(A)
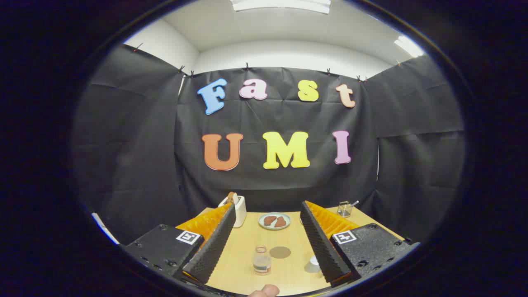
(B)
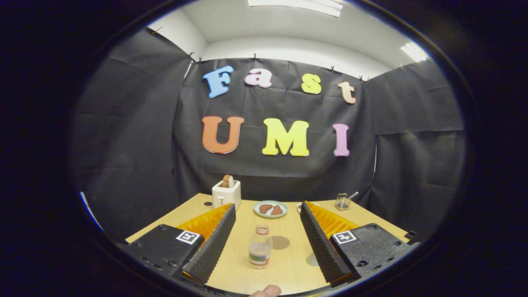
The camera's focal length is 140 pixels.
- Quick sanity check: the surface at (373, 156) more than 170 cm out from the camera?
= No
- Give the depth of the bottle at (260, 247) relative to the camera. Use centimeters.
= 25.6
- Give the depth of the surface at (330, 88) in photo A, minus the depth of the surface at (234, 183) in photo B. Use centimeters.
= 24.1
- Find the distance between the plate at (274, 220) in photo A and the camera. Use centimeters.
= 75.5
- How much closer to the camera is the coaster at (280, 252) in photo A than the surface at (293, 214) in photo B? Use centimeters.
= 24.0
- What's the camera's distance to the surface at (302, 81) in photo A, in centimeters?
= 103.3
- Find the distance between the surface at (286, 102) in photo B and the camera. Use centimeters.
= 100.6
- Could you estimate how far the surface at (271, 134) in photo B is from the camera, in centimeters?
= 98.1
